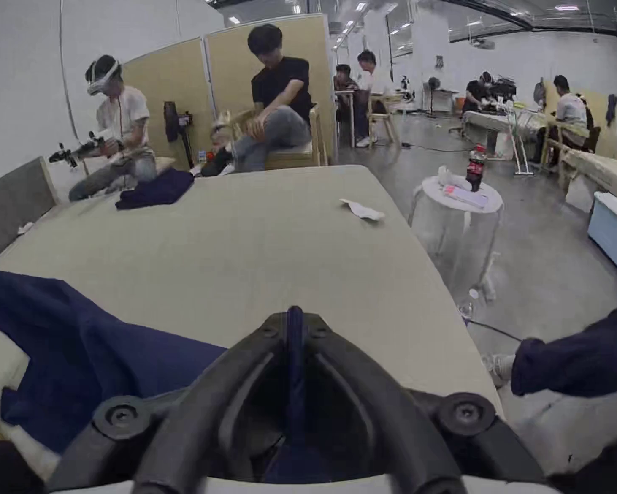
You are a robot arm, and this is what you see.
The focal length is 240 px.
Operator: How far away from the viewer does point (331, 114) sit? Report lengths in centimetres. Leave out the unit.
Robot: 162.0
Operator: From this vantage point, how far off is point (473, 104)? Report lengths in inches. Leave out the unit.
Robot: 114.7
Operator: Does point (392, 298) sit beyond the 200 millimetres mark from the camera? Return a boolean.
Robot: True
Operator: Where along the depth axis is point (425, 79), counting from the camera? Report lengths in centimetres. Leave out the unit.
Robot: 540.7
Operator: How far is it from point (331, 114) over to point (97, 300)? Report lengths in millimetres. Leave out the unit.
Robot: 1793
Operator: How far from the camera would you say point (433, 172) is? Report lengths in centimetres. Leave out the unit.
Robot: 210.3
